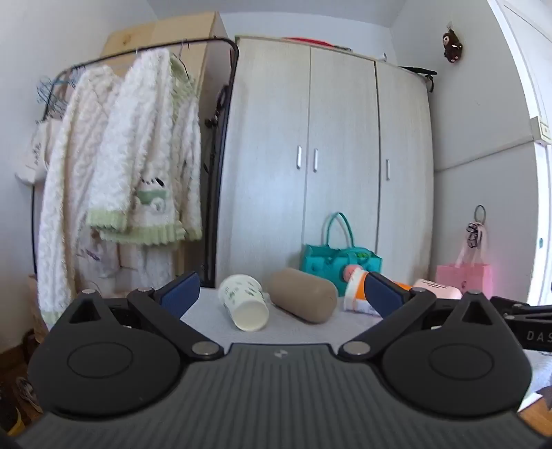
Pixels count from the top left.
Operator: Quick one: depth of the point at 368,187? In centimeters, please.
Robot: About 110.8cm from the camera.
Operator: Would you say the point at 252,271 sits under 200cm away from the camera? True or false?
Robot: true
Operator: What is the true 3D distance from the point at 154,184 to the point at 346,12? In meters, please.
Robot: ~2.061m
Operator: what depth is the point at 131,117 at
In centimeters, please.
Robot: Depth: 56.7cm.
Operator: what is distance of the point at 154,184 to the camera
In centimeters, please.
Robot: Depth: 67.7cm.
